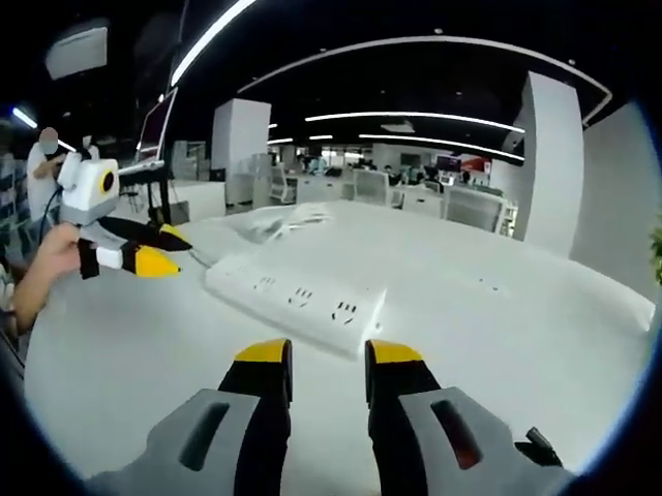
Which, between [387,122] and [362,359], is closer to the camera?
[362,359]

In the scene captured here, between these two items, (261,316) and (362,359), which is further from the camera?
(261,316)

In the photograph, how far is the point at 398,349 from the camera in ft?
0.307

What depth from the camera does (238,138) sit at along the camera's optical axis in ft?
12.525

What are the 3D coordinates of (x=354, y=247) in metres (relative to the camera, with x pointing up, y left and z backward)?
(0.000, -0.047, -0.416)

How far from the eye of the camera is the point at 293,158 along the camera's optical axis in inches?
189.91

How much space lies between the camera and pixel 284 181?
3162mm

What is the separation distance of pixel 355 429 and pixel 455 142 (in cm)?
535.4

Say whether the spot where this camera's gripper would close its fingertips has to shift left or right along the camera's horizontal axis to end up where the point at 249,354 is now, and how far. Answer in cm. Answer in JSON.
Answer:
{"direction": "left", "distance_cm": 4.7}

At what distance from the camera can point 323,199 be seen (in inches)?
109.26

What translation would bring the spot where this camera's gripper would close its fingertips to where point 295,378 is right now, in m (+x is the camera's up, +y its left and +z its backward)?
(-0.045, 0.037, -0.017)

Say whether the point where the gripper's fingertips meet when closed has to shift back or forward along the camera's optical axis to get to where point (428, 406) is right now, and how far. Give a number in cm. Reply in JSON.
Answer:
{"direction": "back", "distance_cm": 7.5}

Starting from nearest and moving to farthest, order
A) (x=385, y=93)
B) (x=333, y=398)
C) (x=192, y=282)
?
(x=333, y=398)
(x=192, y=282)
(x=385, y=93)

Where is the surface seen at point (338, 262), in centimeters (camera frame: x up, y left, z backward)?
(-2.5, -1.5, -34.9)

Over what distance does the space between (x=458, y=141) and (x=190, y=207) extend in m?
5.130

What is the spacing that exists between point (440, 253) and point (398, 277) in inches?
6.65

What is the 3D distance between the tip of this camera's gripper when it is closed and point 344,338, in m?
0.053

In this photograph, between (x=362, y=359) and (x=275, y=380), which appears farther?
(x=362, y=359)

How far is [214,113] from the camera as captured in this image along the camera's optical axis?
3908 millimetres

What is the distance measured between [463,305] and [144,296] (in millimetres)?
418

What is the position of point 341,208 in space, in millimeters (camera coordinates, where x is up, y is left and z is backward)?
(147, -47, -814)

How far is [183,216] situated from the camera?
162.5 cm

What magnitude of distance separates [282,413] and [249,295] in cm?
17.0

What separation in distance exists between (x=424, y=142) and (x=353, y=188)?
3.041 m

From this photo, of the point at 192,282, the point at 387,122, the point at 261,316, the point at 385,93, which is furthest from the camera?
the point at 387,122

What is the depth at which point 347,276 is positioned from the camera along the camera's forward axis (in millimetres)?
307

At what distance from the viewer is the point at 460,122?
3347mm
